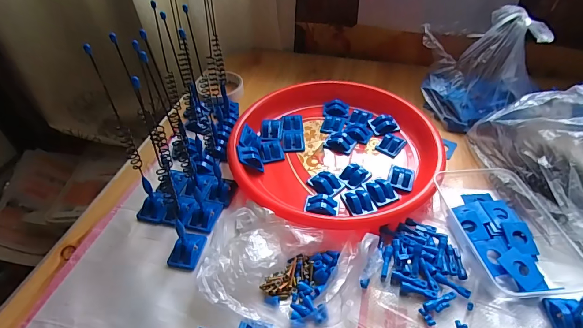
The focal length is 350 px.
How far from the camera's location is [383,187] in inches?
18.32

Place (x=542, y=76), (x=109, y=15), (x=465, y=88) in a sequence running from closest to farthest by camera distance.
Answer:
(x=465, y=88), (x=542, y=76), (x=109, y=15)

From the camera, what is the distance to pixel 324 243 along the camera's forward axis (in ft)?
1.341

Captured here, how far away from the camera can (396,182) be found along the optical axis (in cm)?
47.9

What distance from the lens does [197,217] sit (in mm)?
444

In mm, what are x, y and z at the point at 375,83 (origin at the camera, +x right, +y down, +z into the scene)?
(163, -157, 683)

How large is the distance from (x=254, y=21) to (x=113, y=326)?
61.9 centimetres

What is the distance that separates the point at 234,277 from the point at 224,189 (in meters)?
0.140

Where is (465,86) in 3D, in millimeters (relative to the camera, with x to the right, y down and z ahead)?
(278, -125, 564)

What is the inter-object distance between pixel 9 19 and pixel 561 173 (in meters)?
1.146

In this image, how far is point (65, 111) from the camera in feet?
3.307

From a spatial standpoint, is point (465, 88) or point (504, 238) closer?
point (504, 238)

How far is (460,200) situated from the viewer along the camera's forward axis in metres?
0.455

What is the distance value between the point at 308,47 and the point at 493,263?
57.5cm

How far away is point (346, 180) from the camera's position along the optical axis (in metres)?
0.487

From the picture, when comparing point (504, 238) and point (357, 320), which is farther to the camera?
point (504, 238)

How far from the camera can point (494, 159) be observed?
0.502m

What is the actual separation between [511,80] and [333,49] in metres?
0.365

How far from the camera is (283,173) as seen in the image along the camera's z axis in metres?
0.508

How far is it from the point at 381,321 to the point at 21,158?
1.152 m

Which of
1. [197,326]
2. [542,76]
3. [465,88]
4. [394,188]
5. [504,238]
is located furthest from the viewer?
[542,76]

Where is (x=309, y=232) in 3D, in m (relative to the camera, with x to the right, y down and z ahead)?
(0.020, 0.079, 0.403)

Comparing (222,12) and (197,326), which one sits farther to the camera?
(222,12)
